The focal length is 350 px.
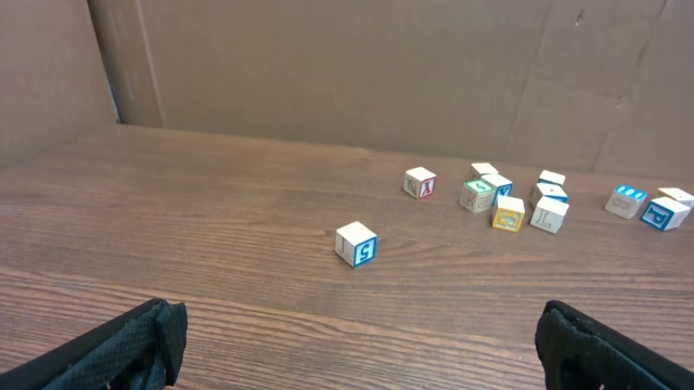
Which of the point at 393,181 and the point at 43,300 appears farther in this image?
the point at 393,181

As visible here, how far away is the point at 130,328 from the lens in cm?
7.8

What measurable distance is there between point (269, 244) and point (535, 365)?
0.880ft

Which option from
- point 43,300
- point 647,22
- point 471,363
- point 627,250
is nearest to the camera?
point 471,363

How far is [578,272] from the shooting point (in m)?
0.365

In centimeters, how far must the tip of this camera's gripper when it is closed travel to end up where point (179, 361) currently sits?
4.8

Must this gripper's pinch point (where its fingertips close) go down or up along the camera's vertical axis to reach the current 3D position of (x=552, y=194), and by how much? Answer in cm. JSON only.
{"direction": "up", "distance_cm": 3.5}

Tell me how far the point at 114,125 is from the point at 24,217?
318 mm

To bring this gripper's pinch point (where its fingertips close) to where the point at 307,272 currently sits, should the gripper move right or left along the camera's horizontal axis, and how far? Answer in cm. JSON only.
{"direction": "left", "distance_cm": 3.9}

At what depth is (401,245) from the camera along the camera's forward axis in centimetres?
39.1

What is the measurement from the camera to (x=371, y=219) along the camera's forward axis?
0.433 meters

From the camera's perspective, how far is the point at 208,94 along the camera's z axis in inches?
25.55

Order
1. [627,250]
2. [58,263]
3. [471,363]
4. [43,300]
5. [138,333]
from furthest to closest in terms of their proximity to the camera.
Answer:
[627,250], [58,263], [43,300], [471,363], [138,333]

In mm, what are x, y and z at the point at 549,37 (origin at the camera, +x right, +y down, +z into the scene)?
(287, -226, 498)

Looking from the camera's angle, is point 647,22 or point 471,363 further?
point 647,22

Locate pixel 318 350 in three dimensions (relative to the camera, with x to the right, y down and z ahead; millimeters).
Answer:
(-23, 121, 274)

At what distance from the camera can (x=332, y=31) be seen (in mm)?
548

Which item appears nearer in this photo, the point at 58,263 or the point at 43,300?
the point at 43,300

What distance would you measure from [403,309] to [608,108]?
475mm

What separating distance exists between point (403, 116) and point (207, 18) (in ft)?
1.194

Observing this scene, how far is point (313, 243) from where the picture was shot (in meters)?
0.388

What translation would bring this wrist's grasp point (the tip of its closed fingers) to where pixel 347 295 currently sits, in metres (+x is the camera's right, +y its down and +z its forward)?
(0.000, 0.058, 0.229)

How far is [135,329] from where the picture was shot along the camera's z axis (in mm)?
79

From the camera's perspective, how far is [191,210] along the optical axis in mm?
433

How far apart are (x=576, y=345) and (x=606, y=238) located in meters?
0.436

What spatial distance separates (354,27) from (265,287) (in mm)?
412

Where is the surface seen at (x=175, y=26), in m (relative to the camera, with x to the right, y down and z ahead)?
(-0.297, -0.290, 0.599)
